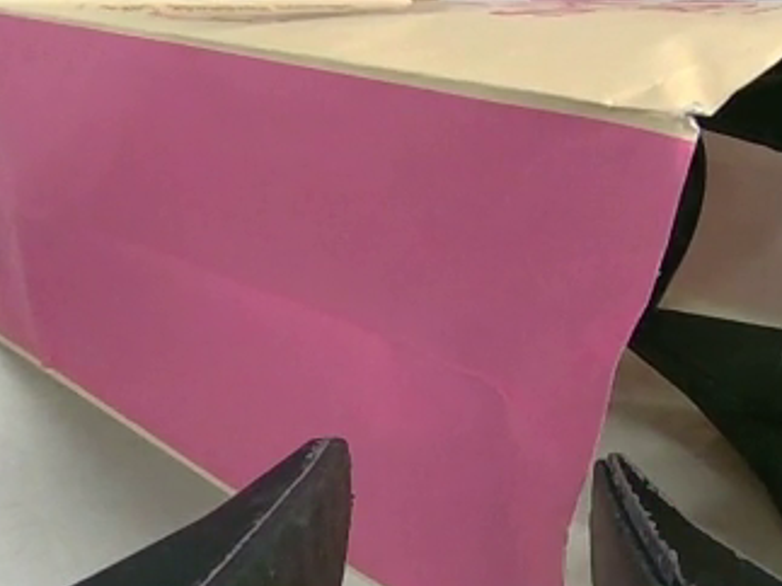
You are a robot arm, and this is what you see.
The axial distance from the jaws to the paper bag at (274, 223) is 6.0 cm.
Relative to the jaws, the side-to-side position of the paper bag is 4.1 cm to the left.
